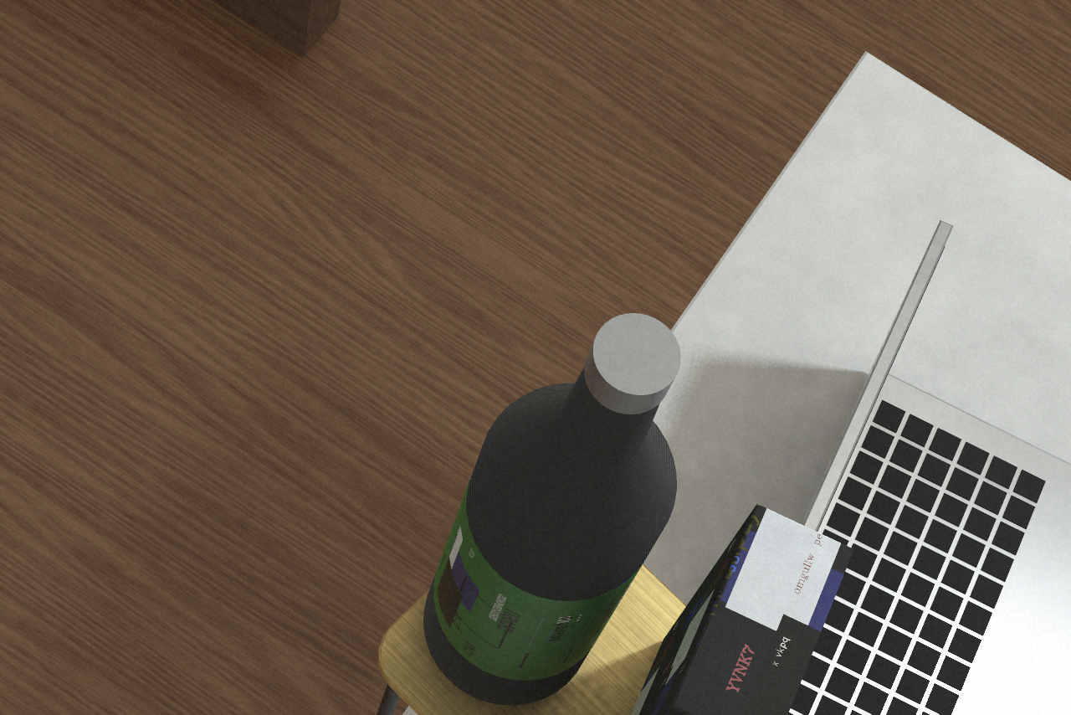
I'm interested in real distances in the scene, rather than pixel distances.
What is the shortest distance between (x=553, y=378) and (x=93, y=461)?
18.79 inches

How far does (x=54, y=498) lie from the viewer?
237.0 centimetres

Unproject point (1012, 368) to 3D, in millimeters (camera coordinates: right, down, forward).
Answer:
(300, 7, 1519)

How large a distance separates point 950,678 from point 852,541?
0.099m

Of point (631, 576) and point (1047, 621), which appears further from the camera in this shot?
point (1047, 621)

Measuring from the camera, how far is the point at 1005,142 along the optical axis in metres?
1.585

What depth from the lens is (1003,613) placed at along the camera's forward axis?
1.438 meters

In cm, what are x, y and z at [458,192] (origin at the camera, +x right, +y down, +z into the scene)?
(-8.2, -17.5, 257.5)

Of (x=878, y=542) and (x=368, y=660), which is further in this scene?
(x=368, y=660)

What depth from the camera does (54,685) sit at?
7.535ft

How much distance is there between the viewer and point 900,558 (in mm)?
1441

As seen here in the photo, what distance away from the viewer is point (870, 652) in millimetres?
1414

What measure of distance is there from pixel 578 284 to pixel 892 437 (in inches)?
43.40

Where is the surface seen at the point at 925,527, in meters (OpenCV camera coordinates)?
(0.235, 0.102, 1.453)

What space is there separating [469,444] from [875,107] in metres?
0.961

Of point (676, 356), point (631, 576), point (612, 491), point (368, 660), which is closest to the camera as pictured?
point (676, 356)

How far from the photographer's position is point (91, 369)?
2430mm

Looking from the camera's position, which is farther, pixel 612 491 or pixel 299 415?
pixel 299 415

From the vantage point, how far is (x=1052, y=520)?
1.467m

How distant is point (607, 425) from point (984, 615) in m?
0.664

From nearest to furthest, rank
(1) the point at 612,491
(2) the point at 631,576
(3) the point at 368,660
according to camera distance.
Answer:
1. (1) the point at 612,491
2. (2) the point at 631,576
3. (3) the point at 368,660

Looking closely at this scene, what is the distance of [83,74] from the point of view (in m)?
2.562

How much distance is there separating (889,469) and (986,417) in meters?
0.083
